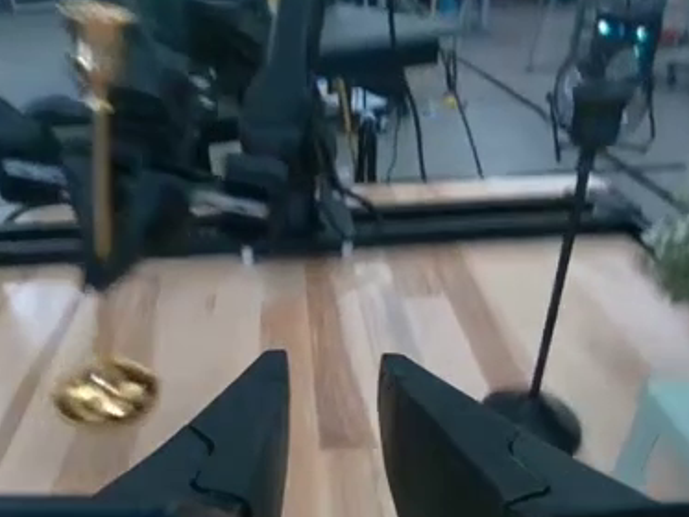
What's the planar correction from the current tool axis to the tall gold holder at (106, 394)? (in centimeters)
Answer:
left by 14.4 centimeters and down by 19.6 centimeters
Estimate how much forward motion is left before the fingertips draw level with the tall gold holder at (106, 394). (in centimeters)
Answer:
30.9 centimeters
